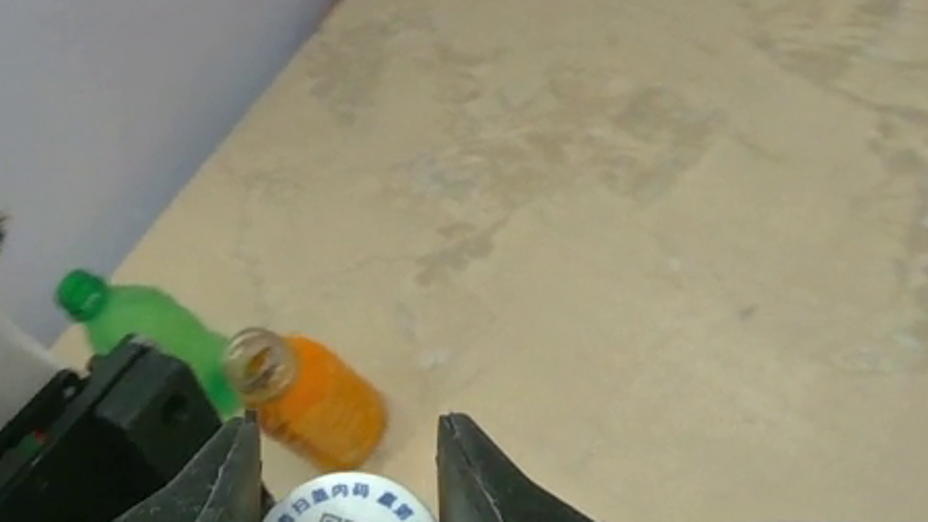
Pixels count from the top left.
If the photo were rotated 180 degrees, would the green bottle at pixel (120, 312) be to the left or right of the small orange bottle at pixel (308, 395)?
right
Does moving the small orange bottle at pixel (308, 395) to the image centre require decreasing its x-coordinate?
no
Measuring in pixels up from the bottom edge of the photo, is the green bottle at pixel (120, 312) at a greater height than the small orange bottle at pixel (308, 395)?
yes
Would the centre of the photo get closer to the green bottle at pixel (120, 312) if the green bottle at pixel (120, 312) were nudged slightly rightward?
yes
